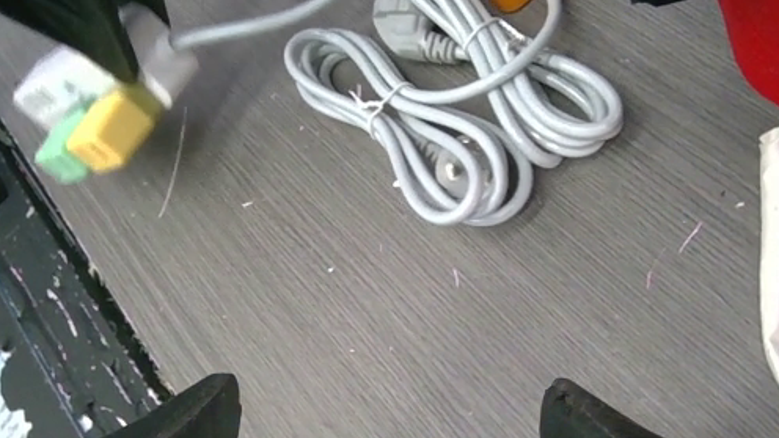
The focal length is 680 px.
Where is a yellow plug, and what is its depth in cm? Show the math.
Location: (104, 143)
Endpoints: (86, 164), (145, 88)
Size in the image = √((145 - 86)² + (164 - 88)²) = 96 px
Real size ≈ 5.4 cm
Distance from the camera = focal length · real size / size in the image = 680 · 5.4 / 96 = 38.3 cm
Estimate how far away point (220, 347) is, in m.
0.414
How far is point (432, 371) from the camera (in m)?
0.351
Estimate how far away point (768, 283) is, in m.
0.283
